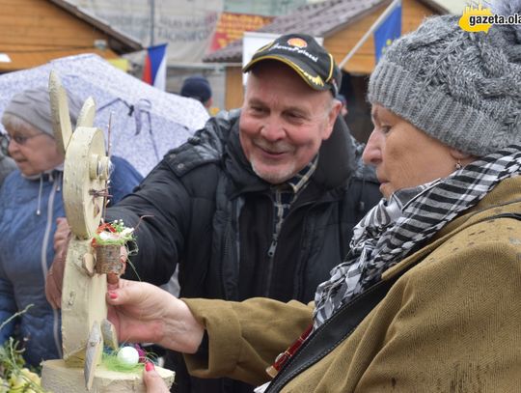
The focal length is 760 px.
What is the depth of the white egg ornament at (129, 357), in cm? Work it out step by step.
Edges: (116, 356), (139, 356)
Real size ≈ 5.4 cm
Size in pixels = 139 − 116 = 23 px
Depth = focal length × real size / size in pixels = 760 × 5.4 / 23 = 178.4 cm
